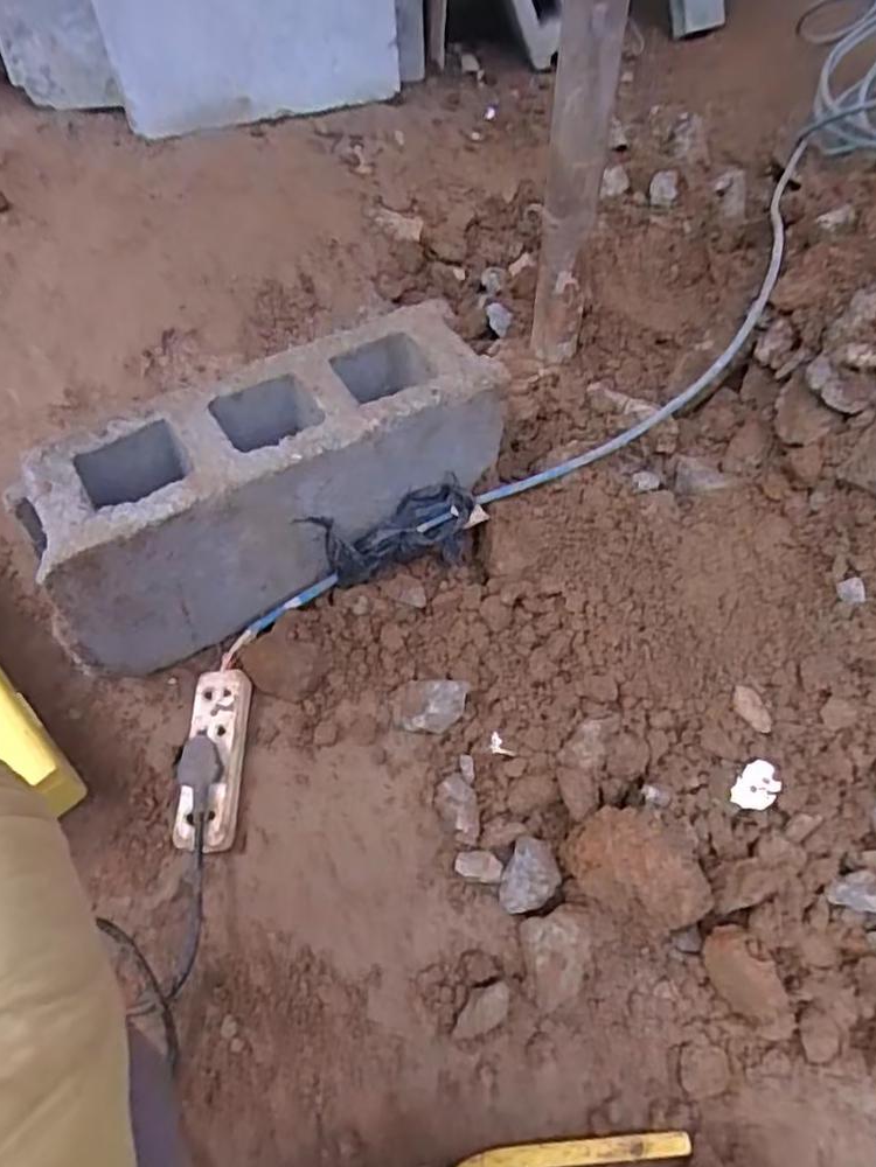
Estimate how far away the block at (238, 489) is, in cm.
67.5
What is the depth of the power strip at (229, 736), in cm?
62.8
